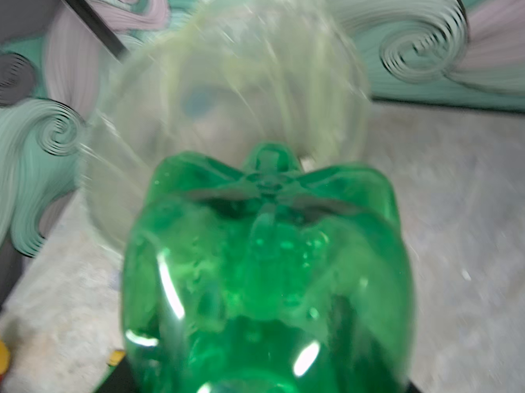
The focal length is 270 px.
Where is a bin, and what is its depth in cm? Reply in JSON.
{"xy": [232, 73], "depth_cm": 33.6}
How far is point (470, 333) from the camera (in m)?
0.323
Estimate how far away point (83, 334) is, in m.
0.487
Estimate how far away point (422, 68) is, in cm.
45.2
